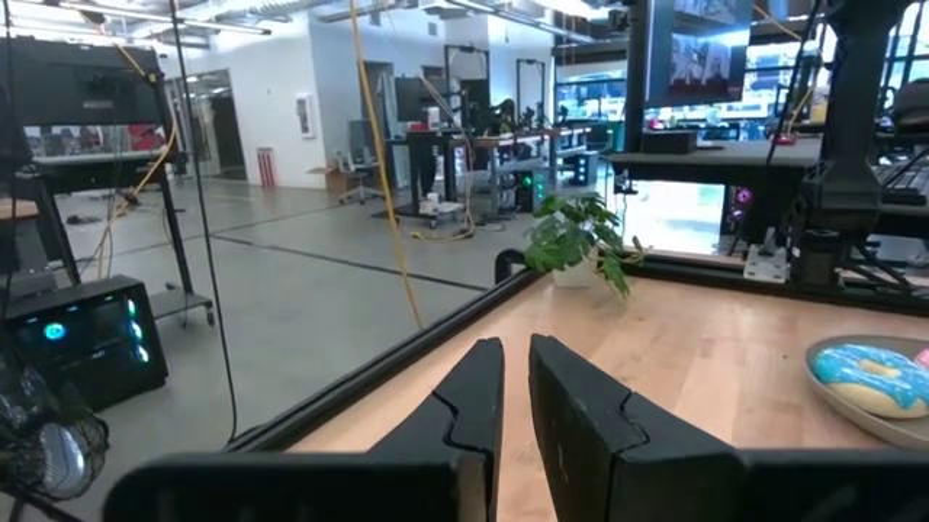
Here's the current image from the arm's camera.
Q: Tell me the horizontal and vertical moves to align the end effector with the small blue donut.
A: 32.2 cm right, then 16.2 cm down
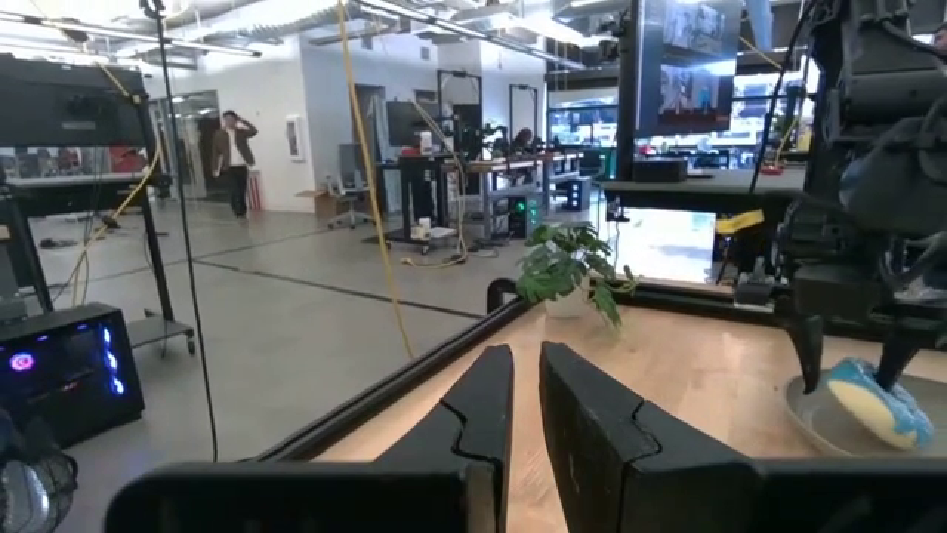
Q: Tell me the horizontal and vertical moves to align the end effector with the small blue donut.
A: 31.9 cm right, then 18.1 cm down
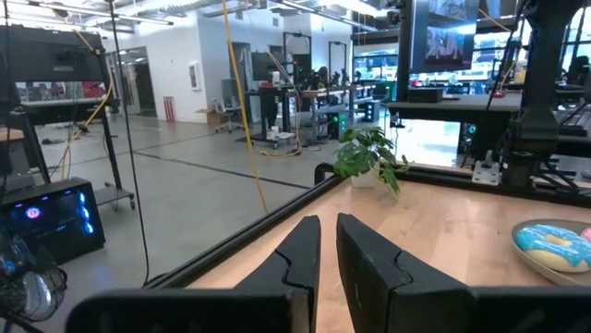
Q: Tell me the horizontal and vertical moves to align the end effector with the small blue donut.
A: 32.2 cm right, then 16.9 cm down
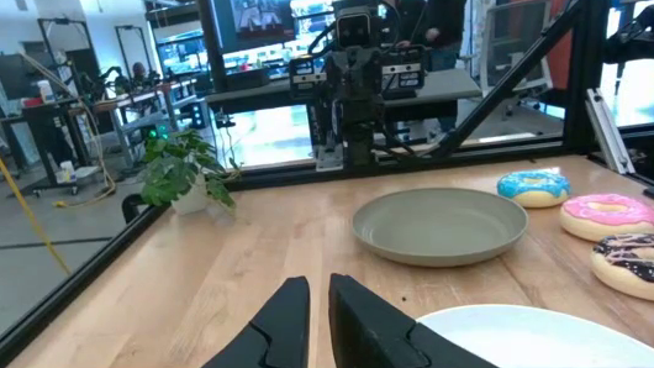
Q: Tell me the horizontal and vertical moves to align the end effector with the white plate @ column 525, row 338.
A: 17.8 cm right, then 13.6 cm down
